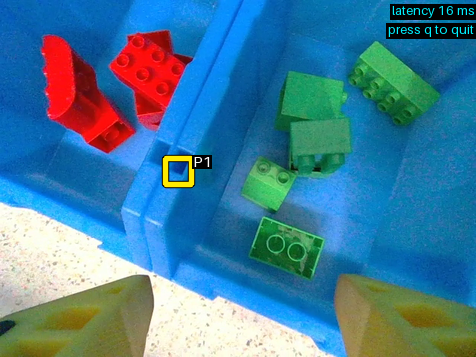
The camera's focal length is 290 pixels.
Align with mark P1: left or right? left
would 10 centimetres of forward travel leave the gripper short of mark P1 nope
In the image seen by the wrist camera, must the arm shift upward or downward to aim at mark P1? up
